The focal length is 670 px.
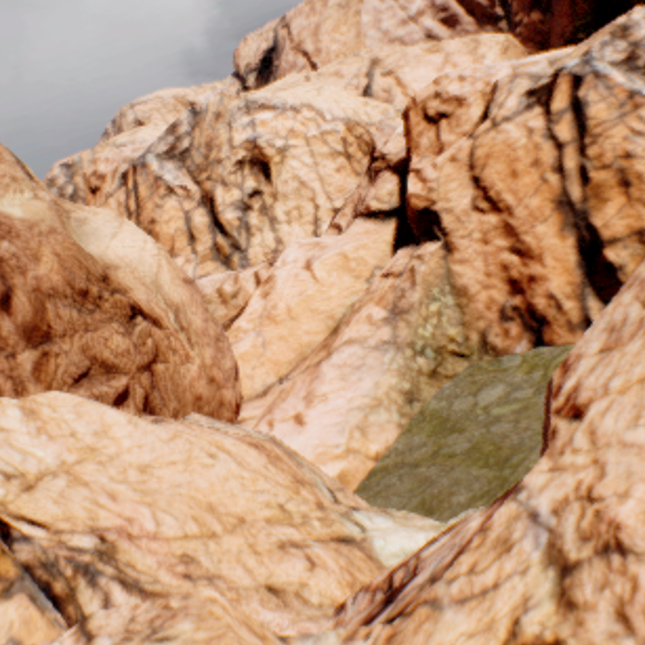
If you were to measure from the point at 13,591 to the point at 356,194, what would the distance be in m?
24.5

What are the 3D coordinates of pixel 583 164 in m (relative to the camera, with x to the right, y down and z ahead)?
(6.97, -4.34, 18.18)

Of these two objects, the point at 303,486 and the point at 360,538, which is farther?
the point at 303,486

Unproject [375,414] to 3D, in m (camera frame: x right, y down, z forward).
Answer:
(1.33, 2.30, 18.39)

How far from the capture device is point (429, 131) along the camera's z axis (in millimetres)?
23784

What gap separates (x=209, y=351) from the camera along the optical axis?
1878 cm

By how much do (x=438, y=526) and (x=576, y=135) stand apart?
11381 millimetres

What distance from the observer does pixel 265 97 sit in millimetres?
37756

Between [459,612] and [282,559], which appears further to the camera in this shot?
[282,559]

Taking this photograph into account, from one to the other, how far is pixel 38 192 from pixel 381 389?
33.7 ft

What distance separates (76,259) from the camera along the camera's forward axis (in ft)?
48.5

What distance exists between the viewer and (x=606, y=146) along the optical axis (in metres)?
17.7

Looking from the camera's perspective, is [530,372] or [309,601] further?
[530,372]

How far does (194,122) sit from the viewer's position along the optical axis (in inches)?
1586

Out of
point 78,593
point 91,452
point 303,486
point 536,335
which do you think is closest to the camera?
point 78,593

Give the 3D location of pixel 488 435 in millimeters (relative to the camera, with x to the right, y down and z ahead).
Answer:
(3674, 2416, 15918)

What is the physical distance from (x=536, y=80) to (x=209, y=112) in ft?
78.5

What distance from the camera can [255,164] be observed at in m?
36.5

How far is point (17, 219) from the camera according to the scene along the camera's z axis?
45.9ft

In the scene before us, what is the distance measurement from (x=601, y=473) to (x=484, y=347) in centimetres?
1691

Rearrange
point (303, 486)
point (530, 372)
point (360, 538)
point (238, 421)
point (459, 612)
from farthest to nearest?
point (238, 421)
point (530, 372)
point (303, 486)
point (360, 538)
point (459, 612)

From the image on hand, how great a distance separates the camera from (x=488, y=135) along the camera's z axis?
67.4ft

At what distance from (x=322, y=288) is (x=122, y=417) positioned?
12179 millimetres
